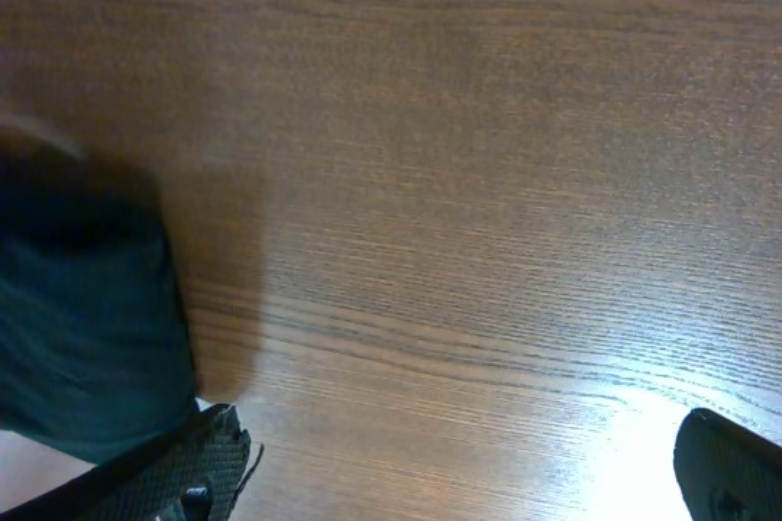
Query: How far to go forward till I'm level with the navy garment located at <94, 342>? Measure in inches. Answer in a sentence.
Result: The remaining forward travel before the fingers are even with the navy garment located at <94, 342> is 4.7in.
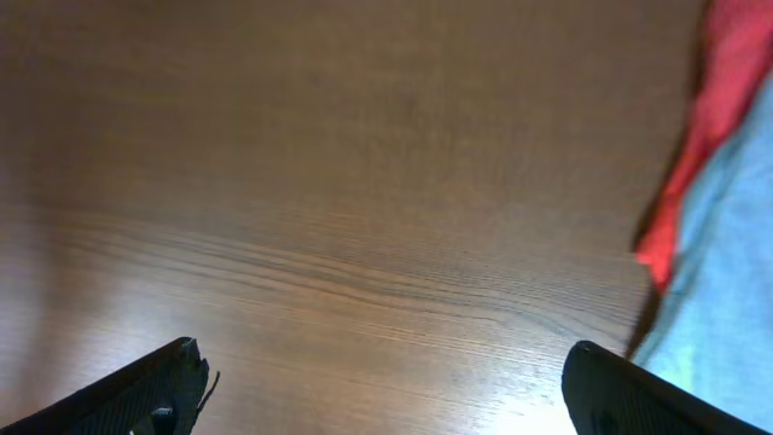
Query: How far to go forward till I'm level with the red garment located at <739, 19>? Measure in inches. Answer in a sentence.
Result: The remaining forward travel before the fingers are even with the red garment located at <739, 19> is 8.2in.
